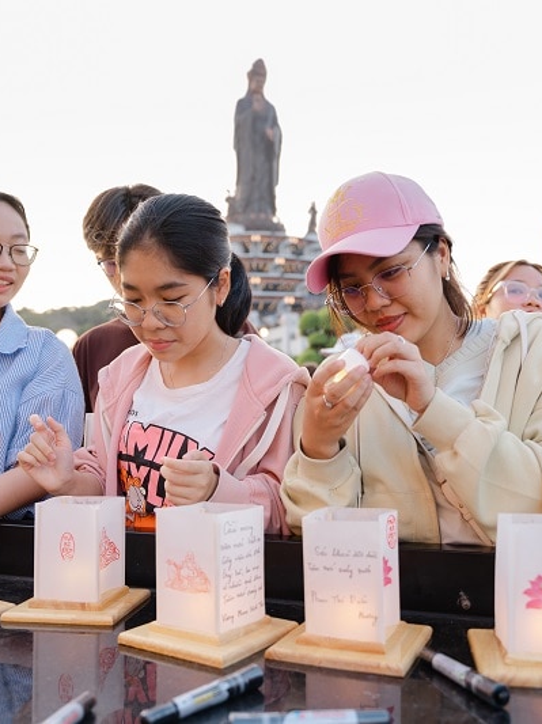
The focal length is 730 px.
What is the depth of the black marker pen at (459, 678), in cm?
75.7
